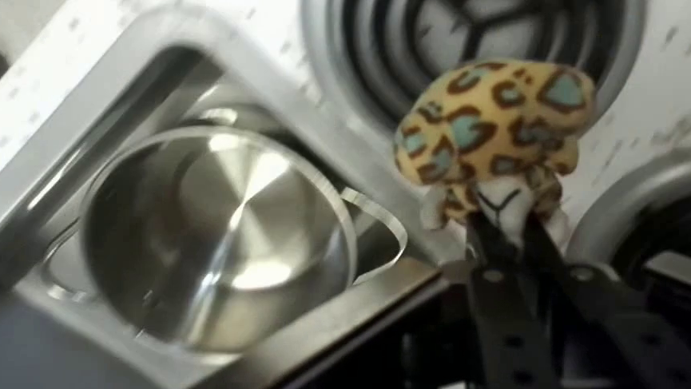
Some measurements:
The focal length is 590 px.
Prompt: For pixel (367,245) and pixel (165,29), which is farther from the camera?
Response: pixel (367,245)

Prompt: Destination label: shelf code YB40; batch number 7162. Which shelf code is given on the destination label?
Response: The shelf code given on the destination label is YB40.

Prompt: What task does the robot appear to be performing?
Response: The robot appears to be moving a leopard-patterned soft toy in a toy kitchen.

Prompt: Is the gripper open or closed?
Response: Closed on a soft toy.

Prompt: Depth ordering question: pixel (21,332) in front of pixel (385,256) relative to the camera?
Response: no

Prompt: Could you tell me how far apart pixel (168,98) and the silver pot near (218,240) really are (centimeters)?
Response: 7.6 cm

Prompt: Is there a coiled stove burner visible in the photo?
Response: Yes, there is.

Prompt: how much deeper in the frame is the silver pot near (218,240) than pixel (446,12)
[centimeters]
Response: 8.2 cm

